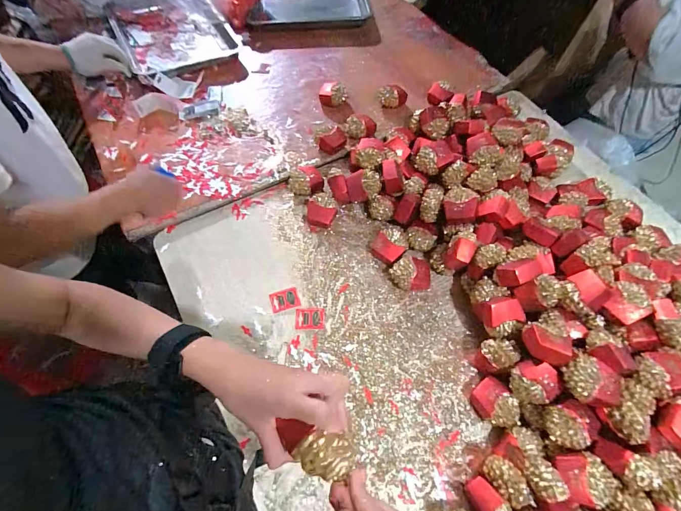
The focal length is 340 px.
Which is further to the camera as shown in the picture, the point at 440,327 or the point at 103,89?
the point at 103,89

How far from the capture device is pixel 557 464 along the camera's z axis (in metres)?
0.54

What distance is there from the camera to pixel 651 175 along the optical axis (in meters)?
1.44

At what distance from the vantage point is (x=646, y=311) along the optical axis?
61.5 cm

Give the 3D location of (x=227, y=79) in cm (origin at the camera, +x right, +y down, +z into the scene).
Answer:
(-37.0, -57.5, 111.5)

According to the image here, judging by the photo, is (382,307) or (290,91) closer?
(382,307)

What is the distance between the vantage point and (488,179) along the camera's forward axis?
0.79 meters

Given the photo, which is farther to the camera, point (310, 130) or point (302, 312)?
point (310, 130)

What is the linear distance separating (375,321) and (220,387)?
0.42 m

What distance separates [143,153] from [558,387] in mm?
1077

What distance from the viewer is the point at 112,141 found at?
0.93 meters

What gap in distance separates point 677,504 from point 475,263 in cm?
46.1

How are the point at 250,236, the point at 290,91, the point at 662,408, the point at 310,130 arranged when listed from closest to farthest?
the point at 662,408 < the point at 250,236 < the point at 310,130 < the point at 290,91

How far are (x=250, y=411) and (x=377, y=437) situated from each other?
1.239 ft

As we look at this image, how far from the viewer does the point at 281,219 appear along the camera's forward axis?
82.9 centimetres

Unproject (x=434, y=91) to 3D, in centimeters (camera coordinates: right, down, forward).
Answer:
(27.5, -48.0, 100.0)

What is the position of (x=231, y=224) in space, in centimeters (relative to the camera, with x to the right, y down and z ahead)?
(-25.8, -7.4, 81.2)

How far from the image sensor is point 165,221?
79.5 cm

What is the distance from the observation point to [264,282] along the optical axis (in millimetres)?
737

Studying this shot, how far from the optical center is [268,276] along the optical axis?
0.74 metres

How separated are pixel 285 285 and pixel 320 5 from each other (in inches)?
53.44

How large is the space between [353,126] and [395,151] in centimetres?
14.0

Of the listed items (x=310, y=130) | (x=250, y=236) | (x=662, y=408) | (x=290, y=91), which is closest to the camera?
(x=662, y=408)
